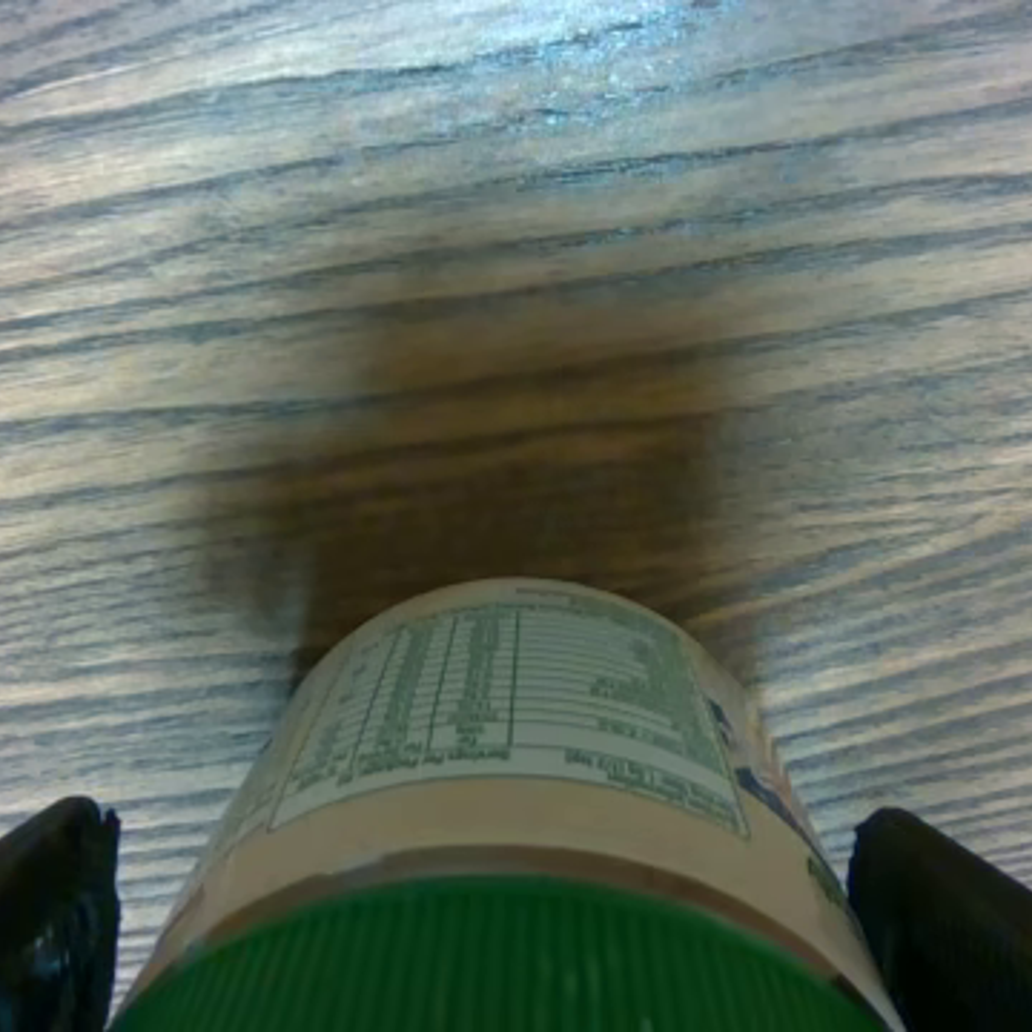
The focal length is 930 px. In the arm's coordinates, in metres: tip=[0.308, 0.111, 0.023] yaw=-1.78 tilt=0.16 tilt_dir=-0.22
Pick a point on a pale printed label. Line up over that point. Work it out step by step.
Pale printed label: at (503, 775)
Where the gripper would land: (506, 709)
Offset right in the image ≈ 0.000 m
Offset up in the image ≈ 0.019 m (measured in the arm's xy plane; from this camera angle, the point appears below the landing spot)
Image right, in the arm's axes = (cos(yaw), sin(yaw)) = (cos(-1.78), sin(-1.78)) = (-0.208, -0.978)
Image up, in the arm's axes = (-sin(yaw), cos(yaw)) = (0.978, -0.208)
Move = offset right * image right + offset up * image up = 0.000 * (-0.208, -0.978) + 0.019 * (0.978, -0.208) = (0.019, -0.004) m
Target = tip + move = (0.308, 0.111) + (0.019, -0.004) = (0.327, 0.107) m
Distance to move = sqrt(0.019^2 + (-0.004)^2) = 0.019 m
Lined up before the move (within 0.02 m)? 0.019 < 0.02, so yes
